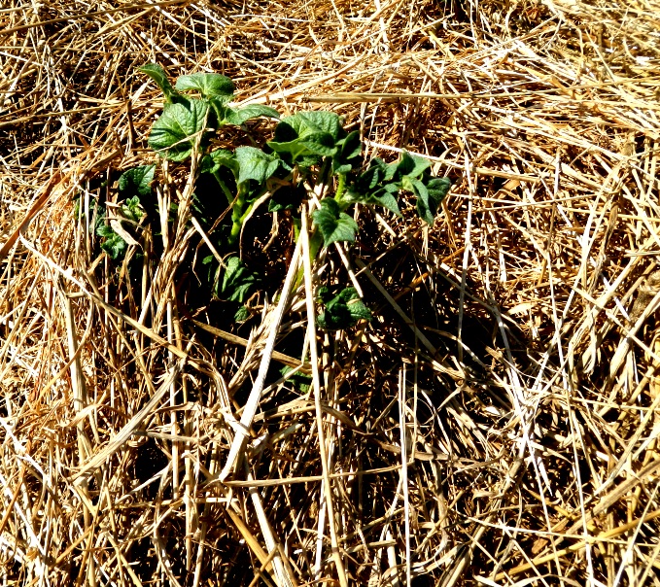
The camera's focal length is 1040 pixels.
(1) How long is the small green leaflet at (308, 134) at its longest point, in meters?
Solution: About 0.049 meters.
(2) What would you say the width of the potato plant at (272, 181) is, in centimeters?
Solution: About 19.6 centimeters.
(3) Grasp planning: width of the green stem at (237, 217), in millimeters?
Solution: About 9 millimeters.
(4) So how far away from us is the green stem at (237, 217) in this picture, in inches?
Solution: About 28.1 inches.
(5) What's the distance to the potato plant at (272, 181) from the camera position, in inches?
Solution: About 27.3 inches.
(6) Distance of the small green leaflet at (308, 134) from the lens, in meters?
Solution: About 0.675 meters.
